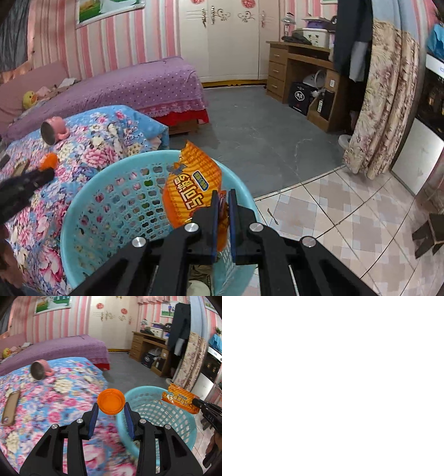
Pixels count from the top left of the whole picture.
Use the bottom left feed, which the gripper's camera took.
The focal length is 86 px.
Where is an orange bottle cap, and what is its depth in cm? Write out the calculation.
Pixel: (111, 402)
Endpoints: (99, 408), (123, 394)
Apparent span = √((123 - 99)² + (408 - 394)²) = 28 px
True span ≈ 3.8 cm
Depth = focal length · true span / apparent span = 86 · 3.8 / 28 = 11.7 cm
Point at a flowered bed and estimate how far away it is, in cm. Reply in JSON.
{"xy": [41, 396], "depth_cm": 19.1}
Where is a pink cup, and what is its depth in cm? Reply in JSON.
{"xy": [39, 370], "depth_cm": 25.0}
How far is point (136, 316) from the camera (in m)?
2.073
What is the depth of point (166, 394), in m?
0.211
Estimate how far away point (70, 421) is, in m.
0.147
